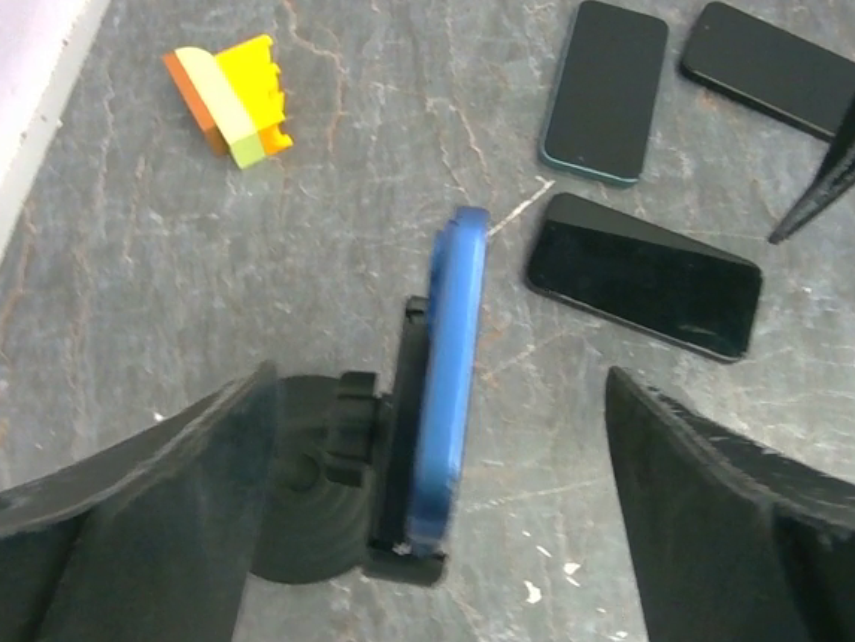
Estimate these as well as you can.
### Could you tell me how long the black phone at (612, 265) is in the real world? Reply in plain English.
around 145 mm

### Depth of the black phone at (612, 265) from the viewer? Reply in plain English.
Close to 409 mm.

